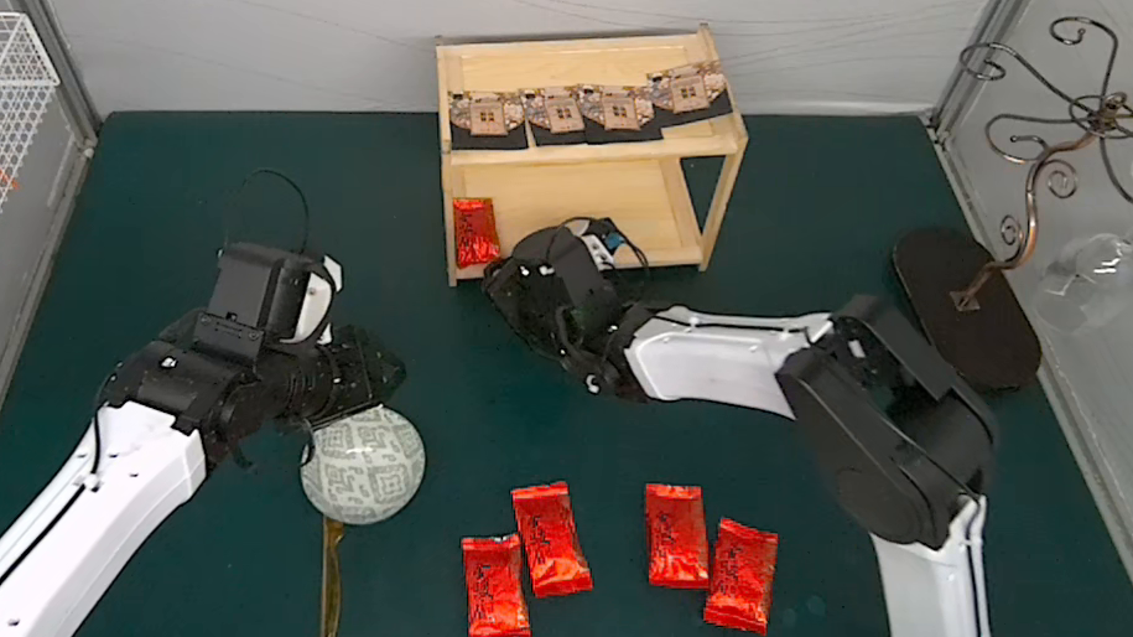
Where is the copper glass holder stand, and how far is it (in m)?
(971, 301), 1.025 m
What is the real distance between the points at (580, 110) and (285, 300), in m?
0.43
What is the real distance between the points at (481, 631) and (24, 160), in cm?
56.9
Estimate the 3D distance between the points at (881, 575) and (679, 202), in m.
0.57
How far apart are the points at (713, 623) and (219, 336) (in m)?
0.52
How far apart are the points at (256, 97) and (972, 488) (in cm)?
98.0
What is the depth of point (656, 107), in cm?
95.9
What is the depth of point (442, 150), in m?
0.90
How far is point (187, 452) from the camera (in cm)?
53.2
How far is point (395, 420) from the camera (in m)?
0.90
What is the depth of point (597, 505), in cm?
89.7
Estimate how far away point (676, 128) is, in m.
0.93
